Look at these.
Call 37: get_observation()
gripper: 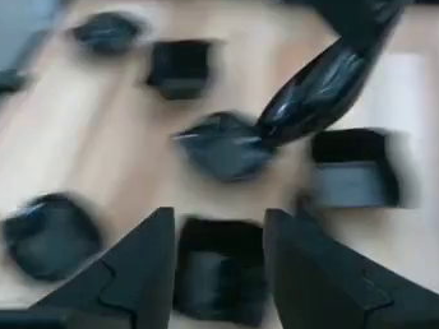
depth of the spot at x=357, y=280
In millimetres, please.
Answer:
70
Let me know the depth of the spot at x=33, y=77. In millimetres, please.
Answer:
527
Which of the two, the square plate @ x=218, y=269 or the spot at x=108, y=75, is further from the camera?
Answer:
spot at x=108, y=75
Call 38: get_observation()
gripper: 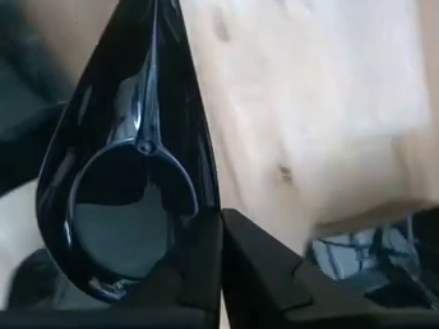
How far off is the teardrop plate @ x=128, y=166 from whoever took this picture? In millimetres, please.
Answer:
108
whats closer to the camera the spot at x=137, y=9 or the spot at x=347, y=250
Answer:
spot at x=137, y=9
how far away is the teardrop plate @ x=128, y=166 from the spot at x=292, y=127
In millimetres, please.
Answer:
107
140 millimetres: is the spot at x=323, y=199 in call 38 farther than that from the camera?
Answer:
yep
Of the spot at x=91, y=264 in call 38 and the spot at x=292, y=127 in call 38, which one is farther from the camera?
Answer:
spot at x=292, y=127 in call 38
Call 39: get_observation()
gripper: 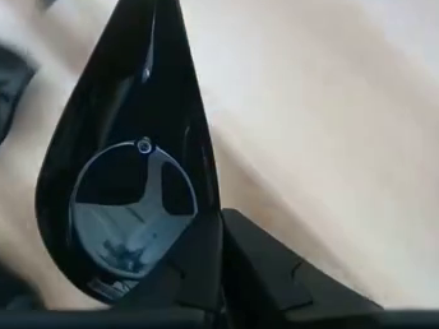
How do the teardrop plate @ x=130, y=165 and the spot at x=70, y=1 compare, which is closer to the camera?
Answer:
teardrop plate @ x=130, y=165
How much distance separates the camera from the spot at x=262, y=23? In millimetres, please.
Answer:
225
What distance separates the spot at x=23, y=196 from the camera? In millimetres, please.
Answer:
343
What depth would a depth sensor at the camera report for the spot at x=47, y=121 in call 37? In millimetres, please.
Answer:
479
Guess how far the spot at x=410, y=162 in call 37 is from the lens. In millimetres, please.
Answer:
432
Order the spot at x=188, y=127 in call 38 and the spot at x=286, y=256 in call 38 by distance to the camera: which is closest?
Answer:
spot at x=286, y=256 in call 38
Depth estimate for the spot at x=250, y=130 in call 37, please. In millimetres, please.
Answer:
427
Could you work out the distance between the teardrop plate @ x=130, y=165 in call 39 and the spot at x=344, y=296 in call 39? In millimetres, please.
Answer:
66
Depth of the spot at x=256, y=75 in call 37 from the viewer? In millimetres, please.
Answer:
512
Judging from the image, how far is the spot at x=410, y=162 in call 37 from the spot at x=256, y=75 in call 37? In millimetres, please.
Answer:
197
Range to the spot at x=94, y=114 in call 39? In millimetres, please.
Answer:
109
